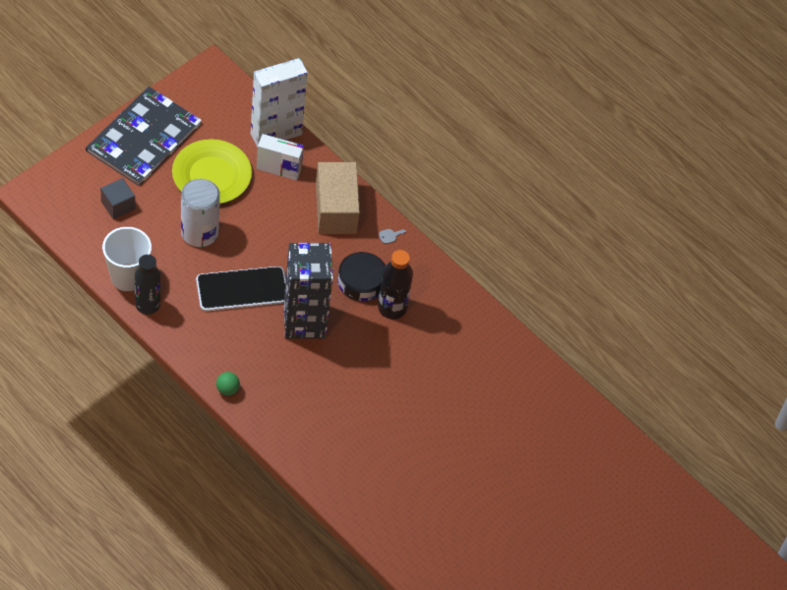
Depth of the box at [337, 198] from the viewer in metres? Roughly is fine. 3.9 metres.
how far away is the cup at [125, 255] from the camera in this shot
Answer in metres. Roughly is fine. 3.9 metres.
Identify whichever of the plate at [213, 167] and the spot at pixel [535, 154] lies farther from the camera. The spot at pixel [535, 154].
How far apart, point to point, are the box at [337, 198] and the cup at [125, 255] in metres? Roughly is fine. 0.4 metres.
Next: the can at [200, 212] or the spot at pixel [174, 538], which is closer to the camera? The can at [200, 212].
